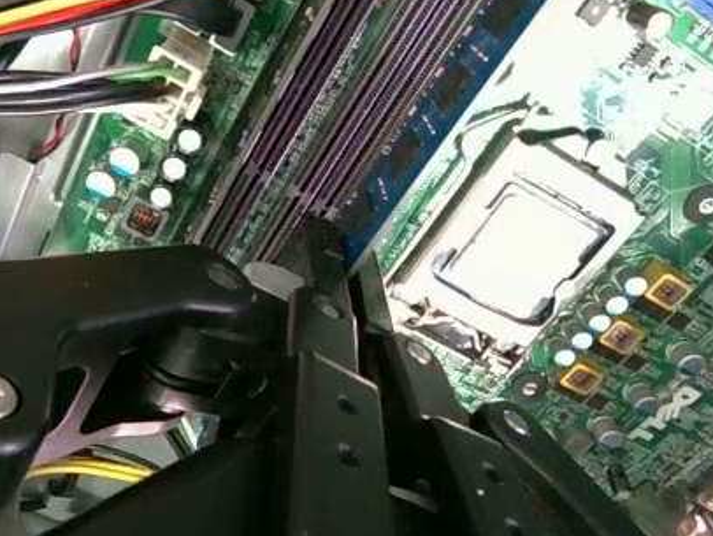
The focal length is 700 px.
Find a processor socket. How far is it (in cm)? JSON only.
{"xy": [534, 220], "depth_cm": 18.9}
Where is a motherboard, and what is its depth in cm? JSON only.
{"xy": [566, 113], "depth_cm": 17.7}
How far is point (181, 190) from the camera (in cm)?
18.6
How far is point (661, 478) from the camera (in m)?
0.246
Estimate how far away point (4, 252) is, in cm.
21.1
